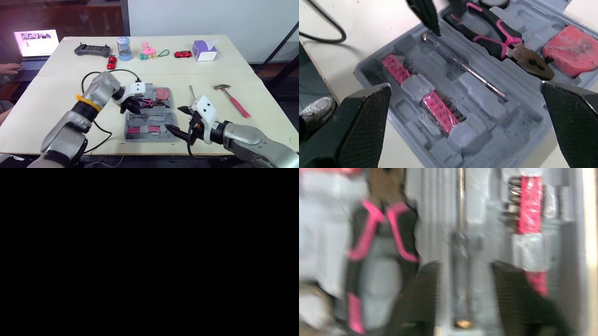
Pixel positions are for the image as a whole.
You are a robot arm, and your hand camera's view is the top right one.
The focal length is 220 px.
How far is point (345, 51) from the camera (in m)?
0.31
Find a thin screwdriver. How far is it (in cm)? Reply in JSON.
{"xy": [473, 71], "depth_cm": 25.4}
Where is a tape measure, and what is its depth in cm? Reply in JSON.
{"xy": [573, 51], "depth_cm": 24.6}
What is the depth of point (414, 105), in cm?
23.9
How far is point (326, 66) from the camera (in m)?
0.30
